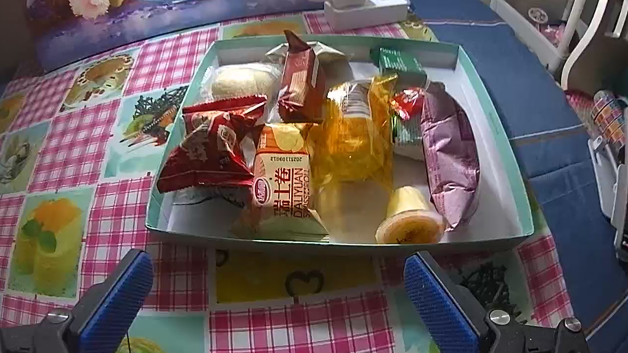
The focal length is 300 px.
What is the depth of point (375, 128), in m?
0.206
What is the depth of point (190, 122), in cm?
22.1
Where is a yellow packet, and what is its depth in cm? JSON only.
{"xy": [357, 125], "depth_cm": 20.6}
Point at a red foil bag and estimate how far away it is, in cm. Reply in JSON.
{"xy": [301, 94], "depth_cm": 23.2}
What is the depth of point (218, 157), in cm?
19.6
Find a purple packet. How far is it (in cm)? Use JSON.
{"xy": [447, 134], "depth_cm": 17.7}
